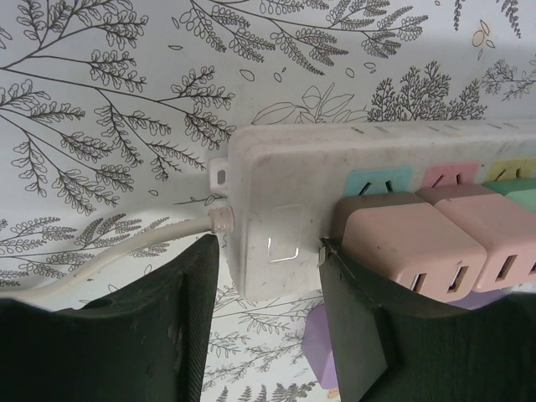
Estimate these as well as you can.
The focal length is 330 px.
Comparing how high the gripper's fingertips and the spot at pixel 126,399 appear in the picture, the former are higher.
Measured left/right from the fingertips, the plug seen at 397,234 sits 0.05 m right.
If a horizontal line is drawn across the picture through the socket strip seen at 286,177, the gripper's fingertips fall below it.
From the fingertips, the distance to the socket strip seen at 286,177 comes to 0.04 m.
